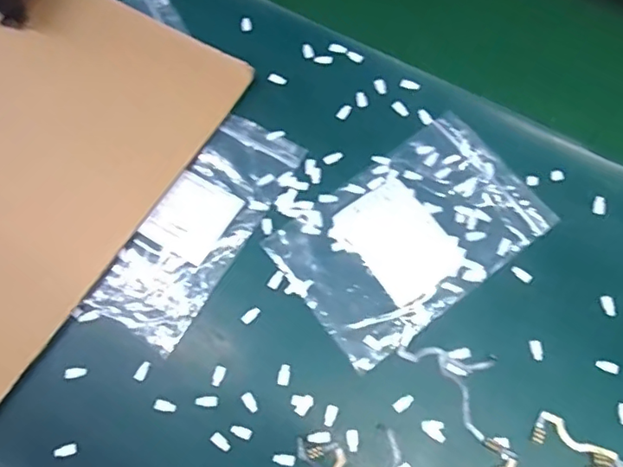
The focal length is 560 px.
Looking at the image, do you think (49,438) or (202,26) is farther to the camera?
(202,26)

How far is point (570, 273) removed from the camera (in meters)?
0.331

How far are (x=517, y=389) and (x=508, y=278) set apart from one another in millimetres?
64

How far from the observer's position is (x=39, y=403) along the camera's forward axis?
311 mm

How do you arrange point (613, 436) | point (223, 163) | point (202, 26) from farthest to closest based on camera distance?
1. point (202, 26)
2. point (223, 163)
3. point (613, 436)

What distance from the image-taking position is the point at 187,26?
1.330ft

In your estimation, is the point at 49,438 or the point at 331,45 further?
the point at 331,45

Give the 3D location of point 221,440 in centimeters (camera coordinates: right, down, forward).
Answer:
(-4.9, 11.1, 29.9)

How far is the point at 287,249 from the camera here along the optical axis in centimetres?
33.8

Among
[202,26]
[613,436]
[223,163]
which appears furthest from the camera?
[202,26]

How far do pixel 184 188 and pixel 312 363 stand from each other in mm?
137

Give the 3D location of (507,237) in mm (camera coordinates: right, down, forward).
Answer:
(118, 2, 336)

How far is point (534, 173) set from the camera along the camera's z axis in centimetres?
35.1

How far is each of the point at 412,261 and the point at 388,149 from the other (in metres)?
0.078

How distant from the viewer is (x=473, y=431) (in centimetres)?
29.9

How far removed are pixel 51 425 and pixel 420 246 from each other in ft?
0.758

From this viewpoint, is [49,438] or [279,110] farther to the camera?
[279,110]

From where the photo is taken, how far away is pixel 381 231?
0.341m

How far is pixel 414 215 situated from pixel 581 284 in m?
0.106

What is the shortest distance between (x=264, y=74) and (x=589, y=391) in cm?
28.2

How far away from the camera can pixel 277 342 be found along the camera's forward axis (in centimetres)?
31.9

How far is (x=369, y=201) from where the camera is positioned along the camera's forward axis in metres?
0.347

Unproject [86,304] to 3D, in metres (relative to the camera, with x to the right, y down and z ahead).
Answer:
(-0.133, 0.042, 0.328)
